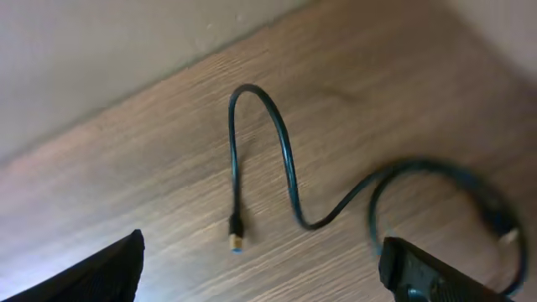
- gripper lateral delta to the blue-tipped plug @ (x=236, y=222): 28 millimeters to the left
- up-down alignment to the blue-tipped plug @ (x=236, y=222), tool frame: 96 millimeters down
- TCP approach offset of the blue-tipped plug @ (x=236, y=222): 131 millimeters
